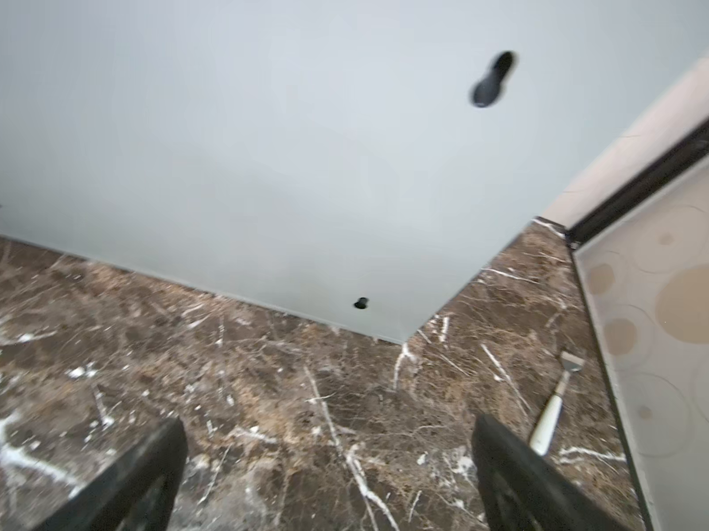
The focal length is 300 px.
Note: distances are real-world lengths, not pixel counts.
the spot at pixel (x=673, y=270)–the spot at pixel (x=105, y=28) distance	70.2 centimetres
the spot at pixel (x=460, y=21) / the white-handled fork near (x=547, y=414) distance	40.4 centimetres
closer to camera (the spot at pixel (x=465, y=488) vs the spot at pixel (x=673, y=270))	The spot at pixel (x=465, y=488)
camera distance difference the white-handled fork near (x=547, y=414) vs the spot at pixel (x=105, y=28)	23.4 centimetres
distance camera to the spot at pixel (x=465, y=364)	39.1 centimetres
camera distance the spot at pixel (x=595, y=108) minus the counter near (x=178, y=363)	-14.0 centimetres
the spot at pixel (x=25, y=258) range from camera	30.1 centimetres
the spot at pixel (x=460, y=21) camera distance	13.1 centimetres
